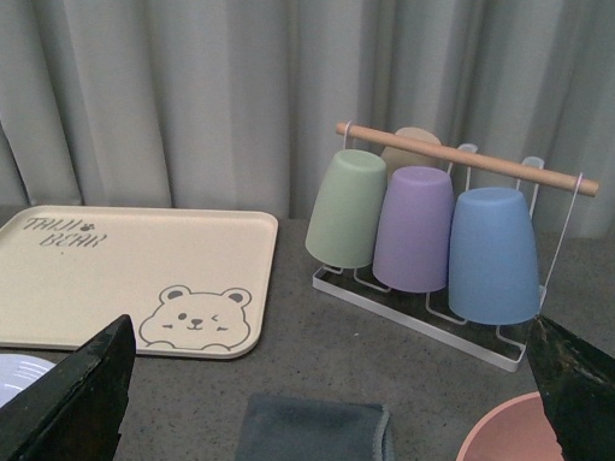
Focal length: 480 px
Find the depth of the grey curtain at column 199, row 58. Answer in cm. No need to be exact. Leave out the unit. Write "not visible" for anything that's not in the picture.
58

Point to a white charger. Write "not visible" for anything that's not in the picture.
not visible

What's the depth to the surface at column 450, row 384 in cm? No need to be exact. Leave out the unit.
45

Of the surface at column 87, row 146 and the surface at column 391, row 372, which is a longer way from the camera?
surface at column 87, row 146

